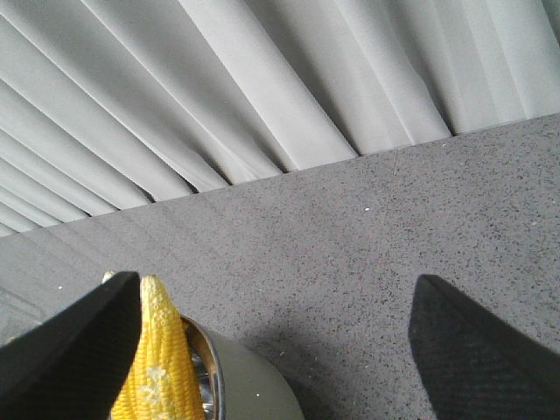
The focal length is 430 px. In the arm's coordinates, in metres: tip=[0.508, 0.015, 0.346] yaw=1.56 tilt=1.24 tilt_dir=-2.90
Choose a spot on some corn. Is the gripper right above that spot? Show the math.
Corn: at (160, 388)
Going straight down, the gripper lands: below the picture
Gap right in the picture ≈ -0.206 m
Gap up in the picture ≈ 0.067 m
Picture right, in the arm's axes = (cos(yaw), sin(yaw)) = (cos(1.56), sin(1.56)) = (0.011, 1.000)
Picture up, in the arm's axes = (-sin(yaw), cos(yaw)) = (-1.000, 0.011)
Move = gap right × picture right + gap up × picture up = -0.206 × (0.011, 1.000) + 0.067 × (-1.000, 0.011) = (-0.069, -0.205) m
Goal = tip + move = (0.508, 0.015) + (-0.069, -0.205) = (0.439, -0.190) m
Distance to move = √((-0.069)² + (-0.205)²) = 0.216 m
Lined up (within 0.02 m)? 0.216 ≥ 0.02, so no
